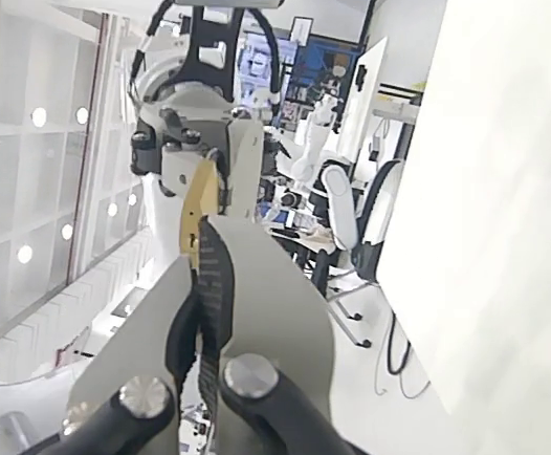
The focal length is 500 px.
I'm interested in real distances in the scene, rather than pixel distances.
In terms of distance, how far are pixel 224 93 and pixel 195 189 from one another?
17.2cm

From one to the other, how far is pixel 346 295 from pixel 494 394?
3.36 meters

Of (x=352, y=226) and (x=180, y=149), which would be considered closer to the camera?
(x=180, y=149)

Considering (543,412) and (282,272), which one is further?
(543,412)

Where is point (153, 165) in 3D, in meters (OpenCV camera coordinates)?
(-0.068, -0.036, 0.282)

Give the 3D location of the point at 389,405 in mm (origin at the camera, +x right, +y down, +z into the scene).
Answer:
(635, 981, 2815)

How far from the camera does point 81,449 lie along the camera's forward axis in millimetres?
68

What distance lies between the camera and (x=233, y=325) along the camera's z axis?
91mm

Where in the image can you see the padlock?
[195, 207]

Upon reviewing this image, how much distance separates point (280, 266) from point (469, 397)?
0.47 m

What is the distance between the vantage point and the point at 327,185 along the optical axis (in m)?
2.83

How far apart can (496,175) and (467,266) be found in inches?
3.96

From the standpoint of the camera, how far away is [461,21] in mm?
769

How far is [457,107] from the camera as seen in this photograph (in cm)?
71.6

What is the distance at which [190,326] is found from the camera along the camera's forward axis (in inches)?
4.00

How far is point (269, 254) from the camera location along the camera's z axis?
4.08 inches

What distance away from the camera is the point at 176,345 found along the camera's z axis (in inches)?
3.70
